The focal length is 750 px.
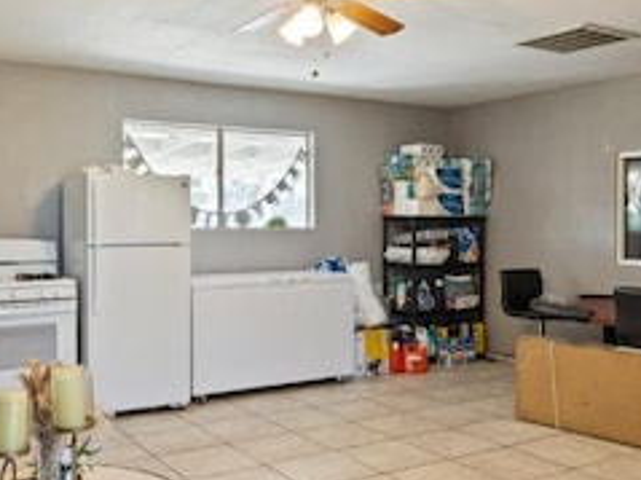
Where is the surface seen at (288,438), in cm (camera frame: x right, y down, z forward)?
(-21, 123, 461)

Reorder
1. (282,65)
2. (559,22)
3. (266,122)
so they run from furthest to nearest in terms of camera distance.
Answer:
(266,122), (282,65), (559,22)

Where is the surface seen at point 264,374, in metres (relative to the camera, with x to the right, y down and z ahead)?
(-0.45, 1.04, 5.79)

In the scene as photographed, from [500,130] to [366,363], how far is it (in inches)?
102

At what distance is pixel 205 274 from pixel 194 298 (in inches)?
30.1

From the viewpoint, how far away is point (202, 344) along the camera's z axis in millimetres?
5505

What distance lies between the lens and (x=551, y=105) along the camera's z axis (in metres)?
6.70

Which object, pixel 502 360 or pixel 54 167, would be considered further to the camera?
pixel 502 360

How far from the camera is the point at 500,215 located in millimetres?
7186

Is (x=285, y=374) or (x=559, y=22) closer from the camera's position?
(x=559, y=22)

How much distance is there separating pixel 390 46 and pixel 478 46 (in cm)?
59

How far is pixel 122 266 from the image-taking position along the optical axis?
5082 mm

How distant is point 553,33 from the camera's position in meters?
4.68

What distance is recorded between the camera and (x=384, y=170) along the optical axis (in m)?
7.15

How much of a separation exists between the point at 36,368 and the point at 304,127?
15.8ft

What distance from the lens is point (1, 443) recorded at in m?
2.03

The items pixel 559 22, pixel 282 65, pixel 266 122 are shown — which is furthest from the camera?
pixel 266 122

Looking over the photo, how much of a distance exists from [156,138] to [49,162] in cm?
94

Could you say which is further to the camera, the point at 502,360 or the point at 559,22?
the point at 502,360

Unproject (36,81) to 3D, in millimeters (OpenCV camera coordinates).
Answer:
(-2124, -1177, 5491)

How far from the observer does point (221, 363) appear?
5587 millimetres

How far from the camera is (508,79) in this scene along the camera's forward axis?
6134mm

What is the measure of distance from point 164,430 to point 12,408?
2868 millimetres
